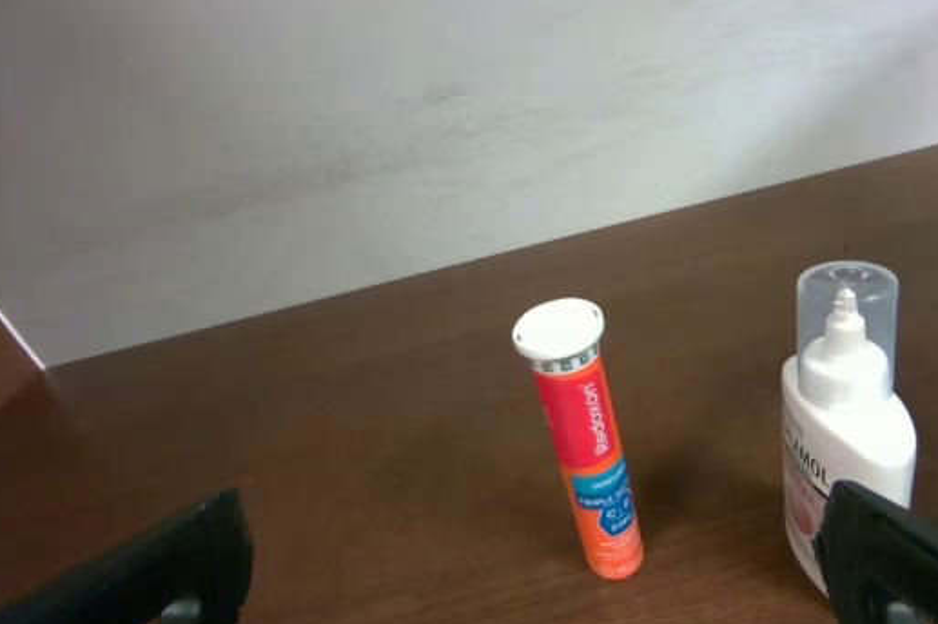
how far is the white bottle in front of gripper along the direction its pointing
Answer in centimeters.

9.1

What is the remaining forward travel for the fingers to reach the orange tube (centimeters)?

11.4

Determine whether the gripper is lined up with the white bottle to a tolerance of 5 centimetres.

No

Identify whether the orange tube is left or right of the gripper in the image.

right

